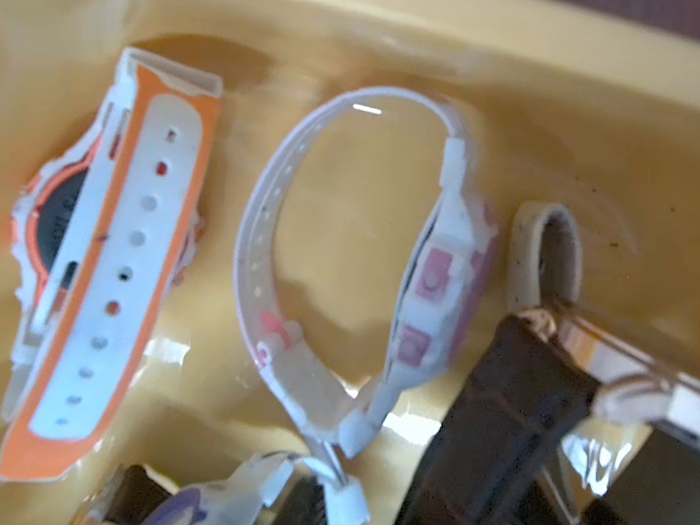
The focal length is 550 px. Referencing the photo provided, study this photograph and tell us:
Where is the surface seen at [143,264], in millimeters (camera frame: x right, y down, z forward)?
(-35, 0, 101)

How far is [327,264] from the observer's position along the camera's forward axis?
0.126m

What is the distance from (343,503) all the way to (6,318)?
0.077 metres

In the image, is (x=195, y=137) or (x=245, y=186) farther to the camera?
(x=245, y=186)

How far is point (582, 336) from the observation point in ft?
0.254

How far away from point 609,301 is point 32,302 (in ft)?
0.381

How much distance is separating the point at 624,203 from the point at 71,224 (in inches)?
4.19

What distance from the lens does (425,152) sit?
115 millimetres

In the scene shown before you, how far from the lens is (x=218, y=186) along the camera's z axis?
0.125 m

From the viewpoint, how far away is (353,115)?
0.381 feet

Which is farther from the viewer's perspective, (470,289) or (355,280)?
(355,280)

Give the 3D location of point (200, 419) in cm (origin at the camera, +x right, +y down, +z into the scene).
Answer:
(-3.4, 3.4, 14.3)

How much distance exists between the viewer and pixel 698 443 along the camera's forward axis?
0.247ft

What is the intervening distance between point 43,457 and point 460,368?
0.081m

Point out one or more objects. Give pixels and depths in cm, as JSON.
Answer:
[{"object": "white-and-pink watch", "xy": [430, 283], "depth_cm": 9.7}]

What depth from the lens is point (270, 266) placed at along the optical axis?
127mm

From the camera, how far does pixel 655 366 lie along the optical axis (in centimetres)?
7.4
